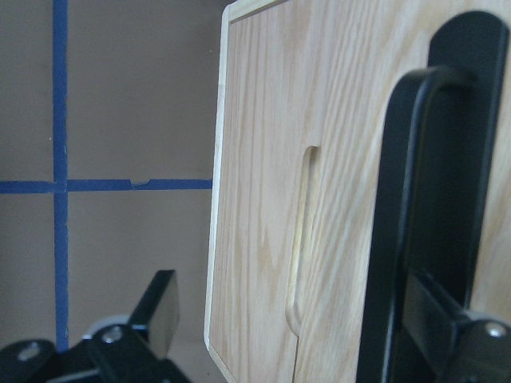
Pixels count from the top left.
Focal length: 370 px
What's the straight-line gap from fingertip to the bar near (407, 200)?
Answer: 6.1 cm
